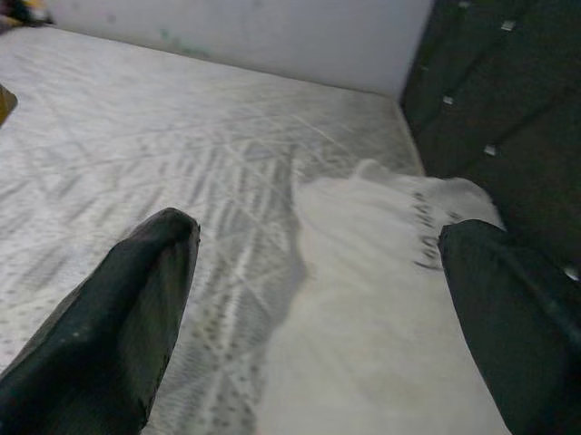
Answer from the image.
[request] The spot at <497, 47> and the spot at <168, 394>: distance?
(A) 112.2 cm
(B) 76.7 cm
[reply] (B)
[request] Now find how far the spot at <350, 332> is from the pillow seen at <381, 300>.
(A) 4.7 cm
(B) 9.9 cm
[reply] (A)
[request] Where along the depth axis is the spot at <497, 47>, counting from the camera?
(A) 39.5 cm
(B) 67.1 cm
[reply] (B)
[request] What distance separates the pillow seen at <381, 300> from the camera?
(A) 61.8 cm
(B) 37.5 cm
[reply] (B)
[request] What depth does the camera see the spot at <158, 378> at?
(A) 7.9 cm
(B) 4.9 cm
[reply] (A)
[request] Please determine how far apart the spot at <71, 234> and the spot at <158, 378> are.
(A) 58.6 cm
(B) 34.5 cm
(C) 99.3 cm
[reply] (A)
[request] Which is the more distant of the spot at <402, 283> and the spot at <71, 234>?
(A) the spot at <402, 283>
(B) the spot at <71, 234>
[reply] (B)
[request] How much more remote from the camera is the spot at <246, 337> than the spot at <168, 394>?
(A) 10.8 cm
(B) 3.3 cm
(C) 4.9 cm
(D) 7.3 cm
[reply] (D)
